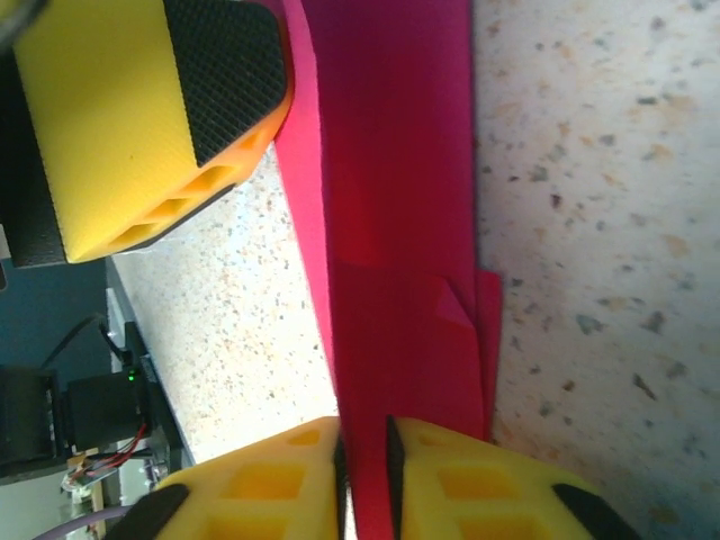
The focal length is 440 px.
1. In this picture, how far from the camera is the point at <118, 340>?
about 57.4 centimeters
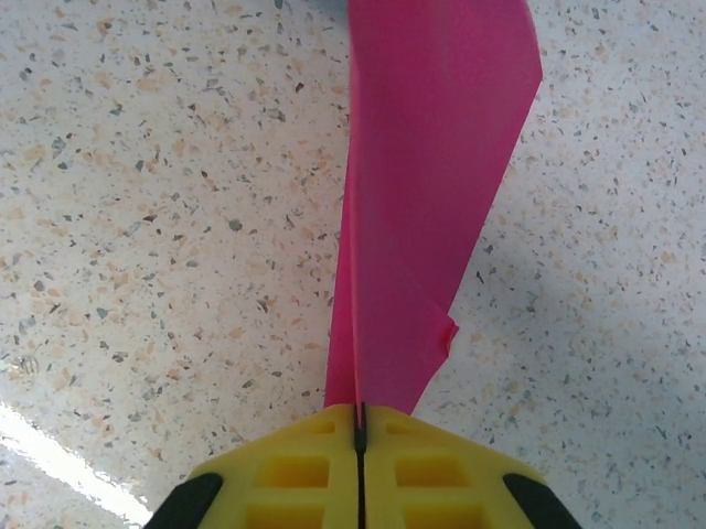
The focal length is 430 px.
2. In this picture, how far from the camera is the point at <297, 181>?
about 13.0 centimeters
